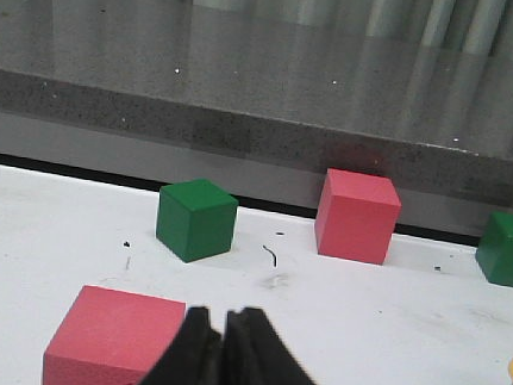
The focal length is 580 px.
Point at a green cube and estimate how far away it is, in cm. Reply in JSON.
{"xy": [198, 212], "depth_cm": 46.2}
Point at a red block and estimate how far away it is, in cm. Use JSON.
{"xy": [113, 335], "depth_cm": 29.2}
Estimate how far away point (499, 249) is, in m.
0.515
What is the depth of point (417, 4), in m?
1.130
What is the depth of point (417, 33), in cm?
114.5
